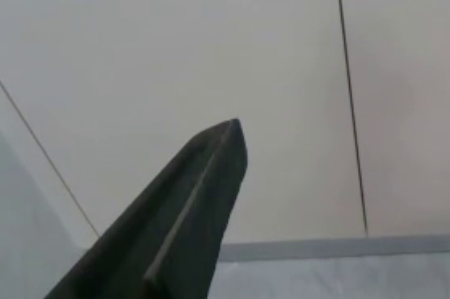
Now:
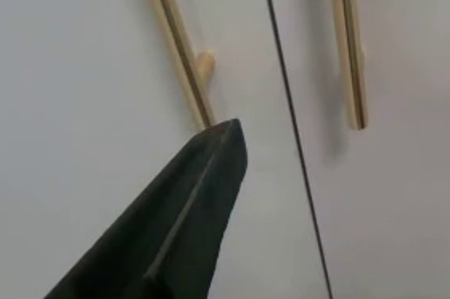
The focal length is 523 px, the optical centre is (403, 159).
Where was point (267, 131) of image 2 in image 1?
out of view
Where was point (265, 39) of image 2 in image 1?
out of view
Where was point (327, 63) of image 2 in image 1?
out of view
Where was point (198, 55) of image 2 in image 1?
out of view
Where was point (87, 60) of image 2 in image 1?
out of view
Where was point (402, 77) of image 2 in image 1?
out of view
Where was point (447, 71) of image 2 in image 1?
out of view
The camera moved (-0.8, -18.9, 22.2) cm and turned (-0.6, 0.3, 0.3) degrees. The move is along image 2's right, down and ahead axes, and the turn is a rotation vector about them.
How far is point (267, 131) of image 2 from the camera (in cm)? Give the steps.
Match in image 1: out of view, so can't triangulate
Depth by eye ≈ 28.0 cm
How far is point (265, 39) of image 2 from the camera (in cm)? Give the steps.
Match in image 1: out of view, so can't triangulate
Depth by eye ≈ 24.3 cm
